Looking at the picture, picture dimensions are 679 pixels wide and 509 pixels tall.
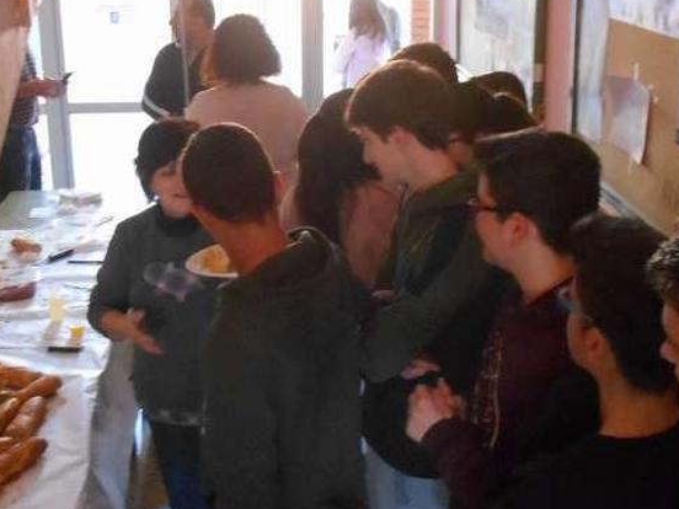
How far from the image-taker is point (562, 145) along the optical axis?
1.56 metres

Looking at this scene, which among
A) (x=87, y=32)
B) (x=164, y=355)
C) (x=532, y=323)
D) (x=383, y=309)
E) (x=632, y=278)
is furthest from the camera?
(x=87, y=32)

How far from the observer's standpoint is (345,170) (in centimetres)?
227

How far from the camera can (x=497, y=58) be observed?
14.2 feet

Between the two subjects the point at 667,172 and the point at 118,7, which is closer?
the point at 667,172

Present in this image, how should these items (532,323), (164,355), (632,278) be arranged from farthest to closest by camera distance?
1. (164,355)
2. (532,323)
3. (632,278)

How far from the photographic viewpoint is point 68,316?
2910 mm

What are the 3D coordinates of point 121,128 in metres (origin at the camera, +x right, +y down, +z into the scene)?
(-1.59, -0.92, 7.64)

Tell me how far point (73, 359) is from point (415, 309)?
1.20 meters

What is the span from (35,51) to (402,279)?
4774mm

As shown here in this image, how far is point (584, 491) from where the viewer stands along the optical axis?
120 cm

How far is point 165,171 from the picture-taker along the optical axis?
2200mm

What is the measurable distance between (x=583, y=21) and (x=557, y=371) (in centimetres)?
188

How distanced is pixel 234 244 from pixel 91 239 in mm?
2033

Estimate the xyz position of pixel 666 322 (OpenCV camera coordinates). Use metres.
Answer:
(0.34, 0.07, 1.07)

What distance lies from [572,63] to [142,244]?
1.61 m

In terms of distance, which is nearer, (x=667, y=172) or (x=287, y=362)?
(x=287, y=362)

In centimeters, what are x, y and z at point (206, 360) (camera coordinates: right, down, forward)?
(-21, 17, 164)

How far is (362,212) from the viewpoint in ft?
7.55

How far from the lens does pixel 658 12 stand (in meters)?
2.37

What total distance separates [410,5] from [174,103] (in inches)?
77.5

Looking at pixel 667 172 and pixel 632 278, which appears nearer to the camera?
pixel 632 278

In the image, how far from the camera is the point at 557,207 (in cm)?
153
